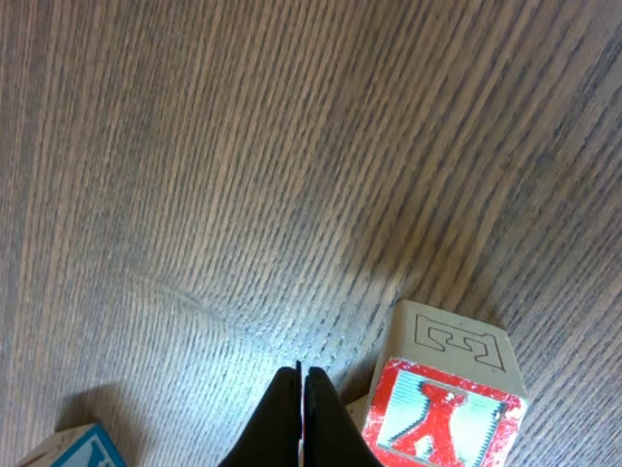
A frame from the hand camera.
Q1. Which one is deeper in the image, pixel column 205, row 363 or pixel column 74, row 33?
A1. pixel column 205, row 363

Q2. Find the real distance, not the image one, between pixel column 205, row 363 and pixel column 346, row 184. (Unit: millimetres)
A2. 80 mm

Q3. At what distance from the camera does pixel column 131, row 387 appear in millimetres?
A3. 157 mm

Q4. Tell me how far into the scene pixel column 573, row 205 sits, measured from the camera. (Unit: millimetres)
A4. 101 mm

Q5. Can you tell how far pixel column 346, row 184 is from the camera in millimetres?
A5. 114 mm

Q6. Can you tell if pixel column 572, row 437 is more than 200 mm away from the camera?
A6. no

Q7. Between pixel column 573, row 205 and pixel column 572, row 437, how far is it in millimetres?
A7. 66 mm

